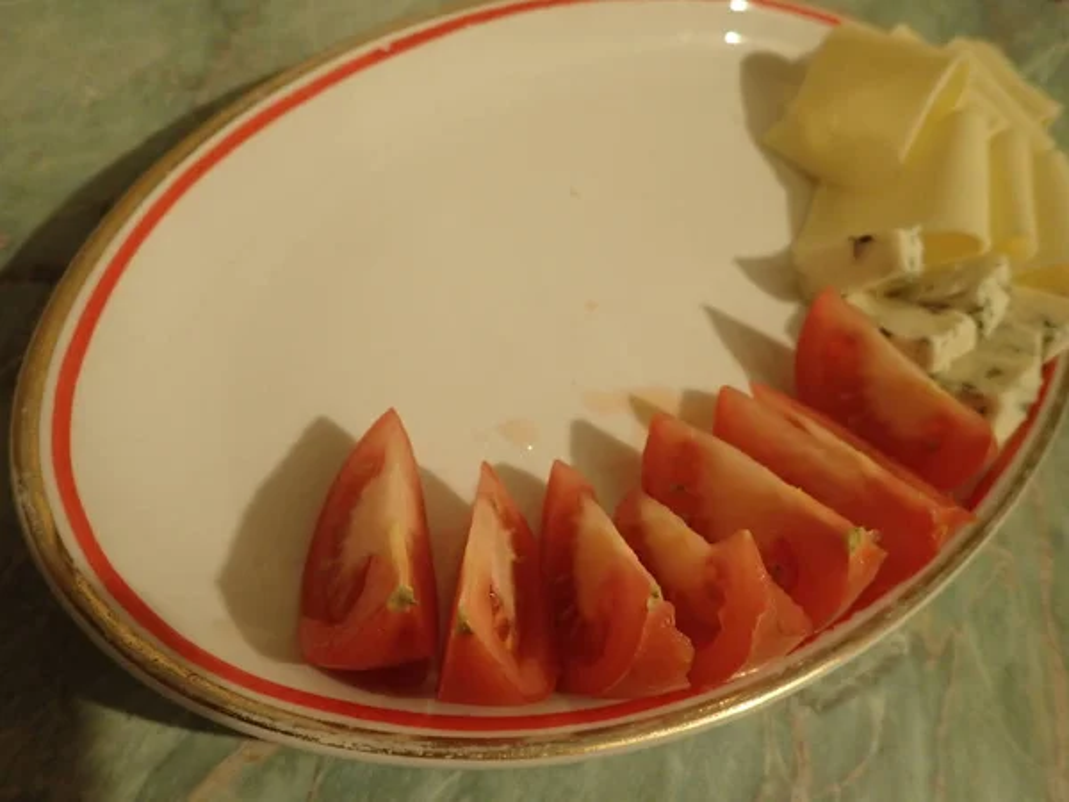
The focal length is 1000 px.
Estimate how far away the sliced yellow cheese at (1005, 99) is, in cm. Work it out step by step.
Edge pixels: (950, 44), (1052, 139)
Actual span ≈ 4.3 cm
Span in pixels = √((1052 - 950)² + (139 - 44)²) = 139 px
Distance = focal length × actual span / span in pixels = 1000 × 4.3 / 139 = 30.9 cm
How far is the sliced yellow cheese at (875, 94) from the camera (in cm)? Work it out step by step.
Edge pixels: (902, 33), (817, 178)
Actual span ≈ 5.0 cm
Span in pixels = √((902 - 817)² + (178 - 33)²) = 168 px
Distance = focal length × actual span / span in pixels = 1000 × 5.0 / 168 = 29.8 cm
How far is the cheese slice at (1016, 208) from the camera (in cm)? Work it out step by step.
Edge pixels: (1007, 128), (1016, 272)
Actual span ≈ 4.1 cm
Span in pixels = √((1016 - 1007)² + (272 - 128)²) = 144 px
Distance = focal length × actual span / span in pixels = 1000 × 4.1 / 144 = 28.5 cm
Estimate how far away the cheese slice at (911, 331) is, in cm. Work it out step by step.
Edge pixels: (853, 291), (945, 369)
Actual span ≈ 3.1 cm
Span in pixels = √((945 - 853)² + (369 - 291)²) = 121 px
Distance = focal length × actual span / span in pixels = 1000 × 3.1 / 121 = 25.6 cm
